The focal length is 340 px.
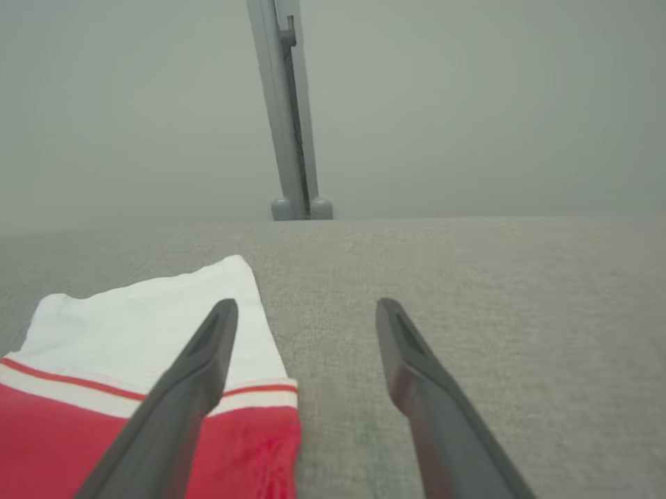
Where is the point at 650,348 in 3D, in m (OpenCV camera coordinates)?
(0.145, 0.046, 0.163)

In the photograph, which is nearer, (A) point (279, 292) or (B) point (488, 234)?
(A) point (279, 292)

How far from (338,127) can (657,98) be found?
0.424 metres

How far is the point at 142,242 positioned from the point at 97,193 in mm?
507

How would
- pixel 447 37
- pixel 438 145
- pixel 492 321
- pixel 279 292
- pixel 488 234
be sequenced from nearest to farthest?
pixel 492 321, pixel 279 292, pixel 488 234, pixel 447 37, pixel 438 145

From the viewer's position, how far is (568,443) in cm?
12.8

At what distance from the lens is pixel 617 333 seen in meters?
0.172

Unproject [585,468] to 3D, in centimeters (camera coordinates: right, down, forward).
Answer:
(8.9, 7.7, 12.0)

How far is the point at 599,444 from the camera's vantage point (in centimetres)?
12.7

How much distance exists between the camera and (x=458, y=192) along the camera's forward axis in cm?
59.4

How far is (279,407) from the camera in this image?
0.454 feet

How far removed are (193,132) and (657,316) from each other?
2.039 feet

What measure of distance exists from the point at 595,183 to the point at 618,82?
144 mm

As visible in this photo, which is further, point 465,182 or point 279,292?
point 465,182

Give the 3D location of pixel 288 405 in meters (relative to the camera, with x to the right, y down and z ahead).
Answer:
(-0.019, 0.066, 0.140)

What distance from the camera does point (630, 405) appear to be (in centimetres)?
14.0

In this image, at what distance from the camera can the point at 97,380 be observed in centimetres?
15.7

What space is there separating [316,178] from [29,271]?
1.430ft

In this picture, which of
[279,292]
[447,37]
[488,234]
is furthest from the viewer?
[447,37]

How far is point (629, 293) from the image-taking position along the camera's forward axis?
0.644 feet

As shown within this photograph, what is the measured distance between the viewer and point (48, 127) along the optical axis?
0.601 m

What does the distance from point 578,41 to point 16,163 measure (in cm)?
97.5
